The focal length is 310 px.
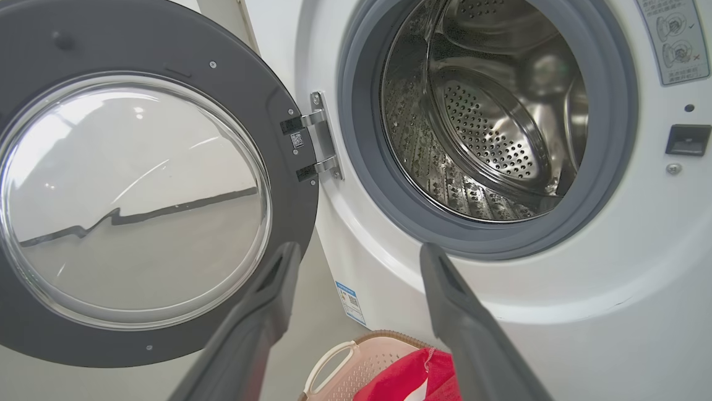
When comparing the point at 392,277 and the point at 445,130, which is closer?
the point at 392,277

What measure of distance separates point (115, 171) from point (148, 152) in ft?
0.123

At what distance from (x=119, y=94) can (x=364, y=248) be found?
37.2cm

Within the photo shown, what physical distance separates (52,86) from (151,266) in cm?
21.1

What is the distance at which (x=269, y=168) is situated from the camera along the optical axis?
0.403 meters

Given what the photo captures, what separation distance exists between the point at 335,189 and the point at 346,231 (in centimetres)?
7.2

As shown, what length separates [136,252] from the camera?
0.343 m

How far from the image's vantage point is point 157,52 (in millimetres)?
310

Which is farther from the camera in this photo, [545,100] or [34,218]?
[545,100]

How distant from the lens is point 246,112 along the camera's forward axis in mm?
369

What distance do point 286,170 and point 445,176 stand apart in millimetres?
341

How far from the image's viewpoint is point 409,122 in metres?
0.596

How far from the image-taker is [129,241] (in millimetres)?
336

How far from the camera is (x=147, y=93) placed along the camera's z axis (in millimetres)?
314

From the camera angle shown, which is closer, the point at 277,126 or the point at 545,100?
the point at 277,126

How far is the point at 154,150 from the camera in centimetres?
33.0

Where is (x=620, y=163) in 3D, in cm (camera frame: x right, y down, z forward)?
(20.2, -2.8, 23.0)

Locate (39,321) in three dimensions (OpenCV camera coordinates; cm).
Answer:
(-33.9, 13.0, 30.3)

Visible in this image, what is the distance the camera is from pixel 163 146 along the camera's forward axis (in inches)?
13.15

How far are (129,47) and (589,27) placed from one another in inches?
15.80

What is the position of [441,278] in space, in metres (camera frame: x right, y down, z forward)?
(0.023, 0.021, 0.081)

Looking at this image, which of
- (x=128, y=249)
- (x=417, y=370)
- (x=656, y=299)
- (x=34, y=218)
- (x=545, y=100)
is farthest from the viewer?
(x=545, y=100)

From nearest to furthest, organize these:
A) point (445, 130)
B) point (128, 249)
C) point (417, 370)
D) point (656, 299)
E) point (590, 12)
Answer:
point (590, 12) → point (656, 299) → point (128, 249) → point (417, 370) → point (445, 130)
